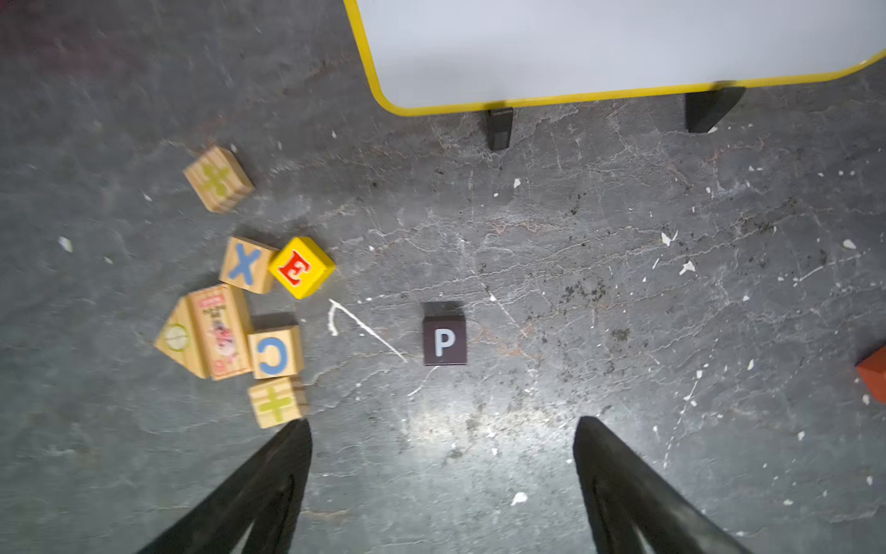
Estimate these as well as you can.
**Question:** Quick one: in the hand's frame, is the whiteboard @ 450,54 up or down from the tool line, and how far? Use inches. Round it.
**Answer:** In the gripper's own frame, the vertical correction needed to align with the whiteboard @ 450,54 is 4 inches up.

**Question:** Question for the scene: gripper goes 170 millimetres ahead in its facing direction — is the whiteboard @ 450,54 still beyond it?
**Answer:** no

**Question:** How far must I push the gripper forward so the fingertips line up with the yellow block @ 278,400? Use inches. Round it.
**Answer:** About 4 inches, forward only.

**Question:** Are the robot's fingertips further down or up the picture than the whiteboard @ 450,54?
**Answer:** In the picture, the robot's fingertips appear further down.

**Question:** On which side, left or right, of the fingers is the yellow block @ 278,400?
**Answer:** Confirmed: left.

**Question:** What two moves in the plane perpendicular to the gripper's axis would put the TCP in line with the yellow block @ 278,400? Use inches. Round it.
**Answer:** It's 5 inches to the left and 4 inches down.

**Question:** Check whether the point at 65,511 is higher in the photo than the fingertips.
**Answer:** No.

